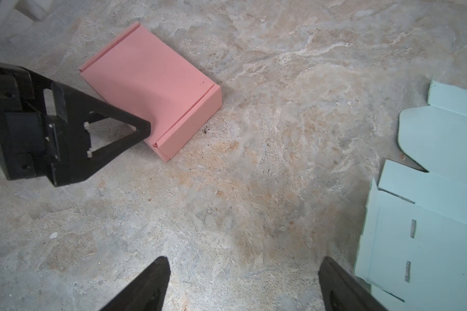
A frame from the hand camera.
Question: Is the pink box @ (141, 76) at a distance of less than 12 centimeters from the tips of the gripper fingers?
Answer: no

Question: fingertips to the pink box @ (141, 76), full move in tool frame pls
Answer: left 12.1 centimeters, up 8.4 centimeters, forward 18.4 centimeters

